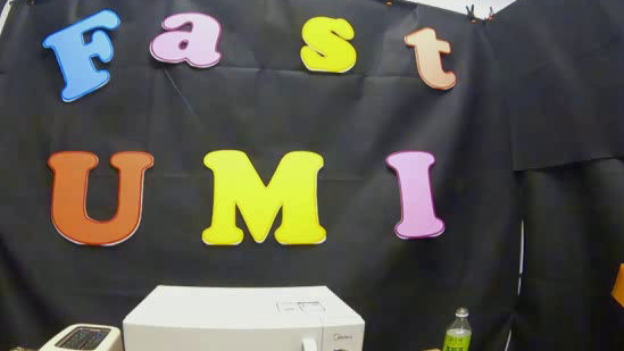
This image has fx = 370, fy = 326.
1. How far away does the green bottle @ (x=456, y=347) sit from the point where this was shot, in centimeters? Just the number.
64.7
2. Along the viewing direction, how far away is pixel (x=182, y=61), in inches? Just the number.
38.5
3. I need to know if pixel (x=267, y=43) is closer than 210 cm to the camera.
Yes
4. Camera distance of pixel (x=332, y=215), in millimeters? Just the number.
996
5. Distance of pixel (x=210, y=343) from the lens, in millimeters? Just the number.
477
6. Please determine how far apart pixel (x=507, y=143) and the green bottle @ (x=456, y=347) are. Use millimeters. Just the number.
821
